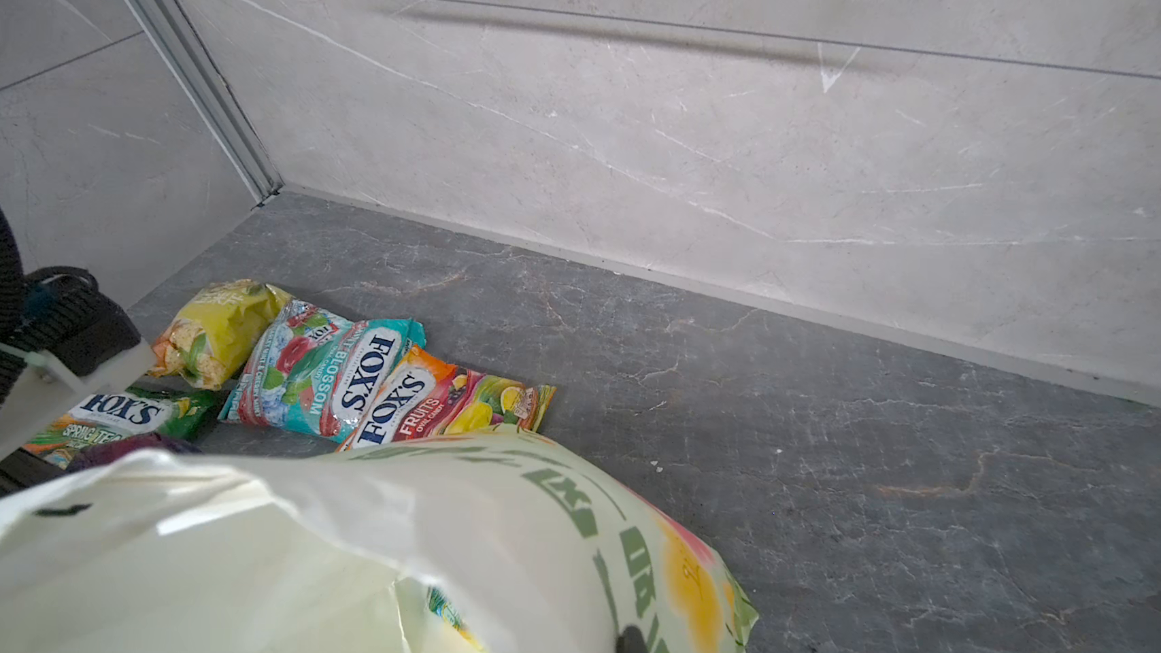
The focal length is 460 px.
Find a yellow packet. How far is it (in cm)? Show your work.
Position in the image: (207, 340)
Opposite edges: (183, 307), (248, 356)
Apparent size = sqrt((248 - 183)^2 + (356 - 307)^2) = 81 px
Physical size ≈ 7.6 cm
Depth = focal length * physical size / apparent size = 460 * 7.6 / 81 = 43.2 cm
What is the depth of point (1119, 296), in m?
0.389
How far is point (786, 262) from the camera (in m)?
0.478
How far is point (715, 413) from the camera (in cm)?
42.0
